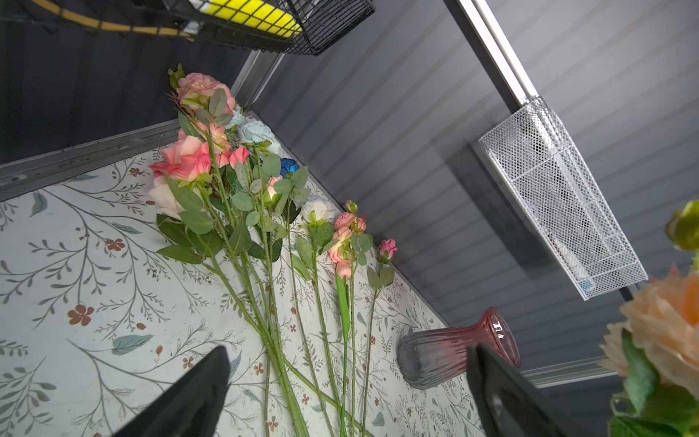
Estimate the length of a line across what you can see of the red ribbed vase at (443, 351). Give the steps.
Physical size ≈ 23.1 cm
Edge pixels: (397, 363), (513, 335)
Apparent size = √((513 - 397)² + (363 - 335)²) = 119 px
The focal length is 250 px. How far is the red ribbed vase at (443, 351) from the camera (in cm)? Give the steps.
Distance = focal length · physical size / apparent size = 250 · 23.1 / 119 = 48.5 cm
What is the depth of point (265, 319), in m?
0.37
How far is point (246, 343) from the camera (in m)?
0.33
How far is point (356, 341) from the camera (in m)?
0.48
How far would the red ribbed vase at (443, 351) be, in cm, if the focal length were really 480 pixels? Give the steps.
Distance = focal length · physical size / apparent size = 480 · 23.1 / 119 = 93.2 cm
